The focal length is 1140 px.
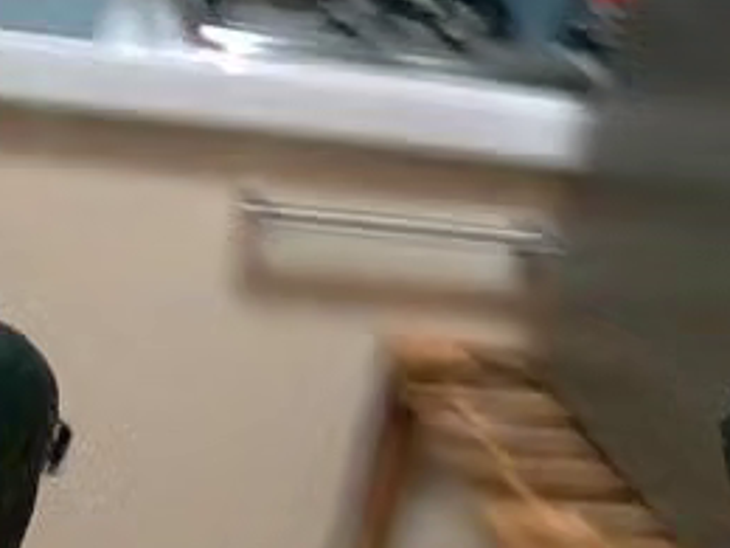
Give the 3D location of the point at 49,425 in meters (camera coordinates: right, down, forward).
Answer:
(-0.029, 0.014, 0.103)

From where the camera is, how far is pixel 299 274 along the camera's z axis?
0.745m

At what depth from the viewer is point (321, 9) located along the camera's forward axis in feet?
2.759

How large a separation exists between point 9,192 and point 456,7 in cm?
45.8

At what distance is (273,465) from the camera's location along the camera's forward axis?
783 millimetres

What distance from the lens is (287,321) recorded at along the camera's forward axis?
75.4 centimetres

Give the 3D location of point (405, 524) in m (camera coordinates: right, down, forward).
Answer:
(0.028, 0.175, 0.793)

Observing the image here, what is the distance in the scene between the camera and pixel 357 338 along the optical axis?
30.09 inches

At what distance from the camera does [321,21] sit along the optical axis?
80.7 cm

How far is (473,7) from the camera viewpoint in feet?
3.345

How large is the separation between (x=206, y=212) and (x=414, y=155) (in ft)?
0.456

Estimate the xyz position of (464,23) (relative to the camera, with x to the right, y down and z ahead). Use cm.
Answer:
(7.5, -19.0, 86.7)

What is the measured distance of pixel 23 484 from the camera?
0.320 ft

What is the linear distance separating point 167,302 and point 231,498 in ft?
0.497

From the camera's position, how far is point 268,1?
34.41 inches
